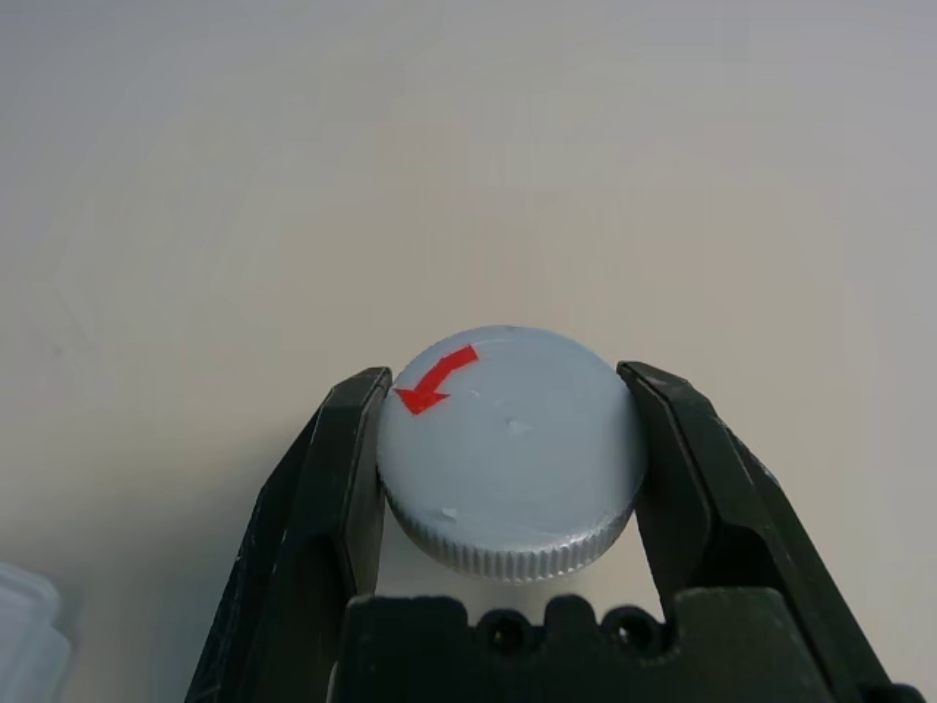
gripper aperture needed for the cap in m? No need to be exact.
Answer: 0.05 m
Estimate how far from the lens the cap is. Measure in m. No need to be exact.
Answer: 0.11 m
